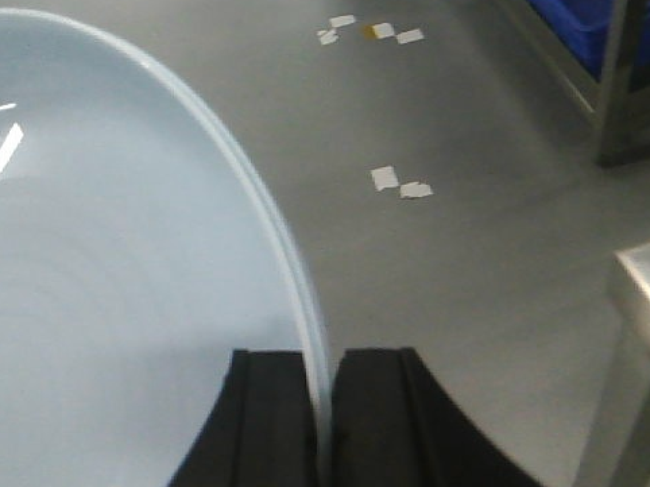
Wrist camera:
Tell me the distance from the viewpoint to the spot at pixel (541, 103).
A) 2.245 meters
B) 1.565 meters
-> B
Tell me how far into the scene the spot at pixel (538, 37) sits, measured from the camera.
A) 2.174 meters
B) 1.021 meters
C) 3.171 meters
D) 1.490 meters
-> D
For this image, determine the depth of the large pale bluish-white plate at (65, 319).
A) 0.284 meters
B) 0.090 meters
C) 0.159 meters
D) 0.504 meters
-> C
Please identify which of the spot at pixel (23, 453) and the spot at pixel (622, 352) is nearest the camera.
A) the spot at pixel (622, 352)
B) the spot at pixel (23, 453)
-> B
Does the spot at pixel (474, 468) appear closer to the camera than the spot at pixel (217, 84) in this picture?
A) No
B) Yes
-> B
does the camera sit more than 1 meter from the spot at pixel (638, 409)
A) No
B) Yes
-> A
